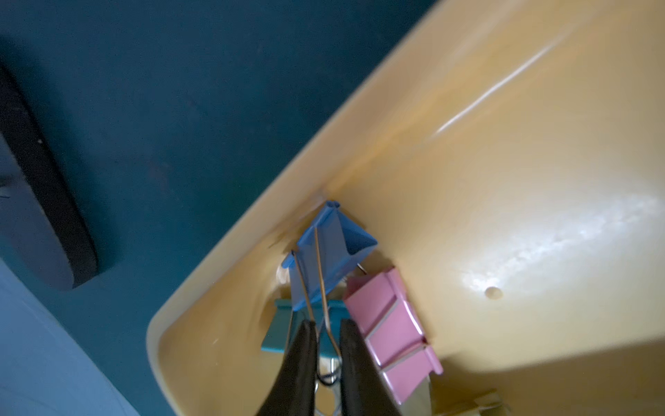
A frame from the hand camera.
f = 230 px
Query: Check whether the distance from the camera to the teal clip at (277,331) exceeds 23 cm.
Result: No
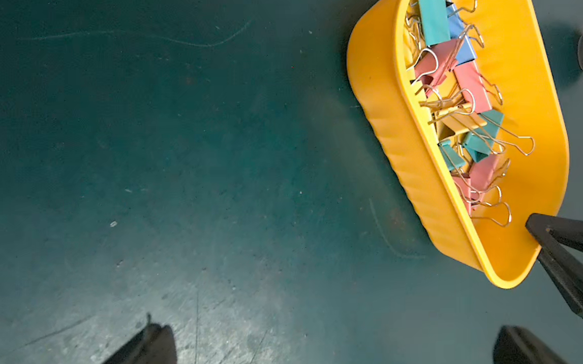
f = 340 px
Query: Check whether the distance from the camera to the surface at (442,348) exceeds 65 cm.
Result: No
